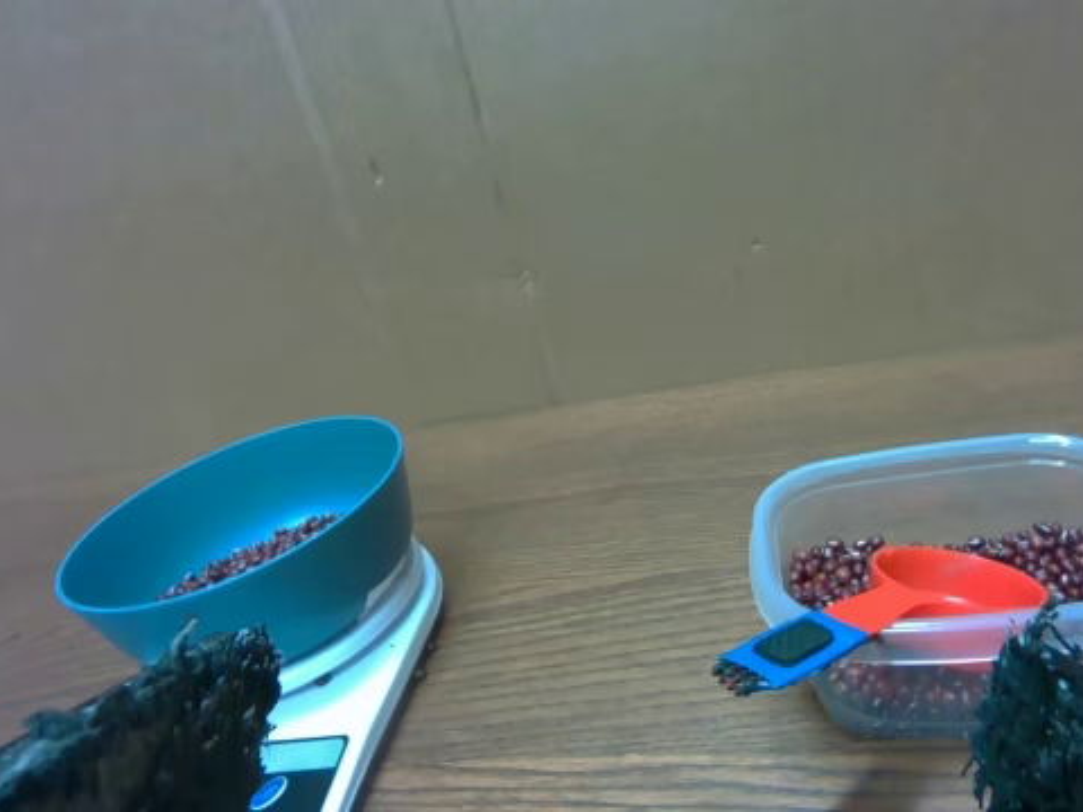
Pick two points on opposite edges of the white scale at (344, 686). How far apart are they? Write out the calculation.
Physical size ≈ 5.2 cm
Opposite edges: (303, 658), (399, 708)
Size in the image = √((399 − 303)² + (708 − 658)²) = 108 px
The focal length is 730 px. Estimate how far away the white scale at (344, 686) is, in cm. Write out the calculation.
Depth = focal length × physical size / size in the image = 730 × 5.2 / 108 = 35.1 cm
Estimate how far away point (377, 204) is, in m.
0.60
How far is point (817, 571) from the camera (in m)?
0.33
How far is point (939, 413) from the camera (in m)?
0.51
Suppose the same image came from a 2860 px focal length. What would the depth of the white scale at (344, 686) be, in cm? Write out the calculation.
Depth = focal length × physical size / size in the image = 2860 × 5.2 / 108 = 137.7 cm
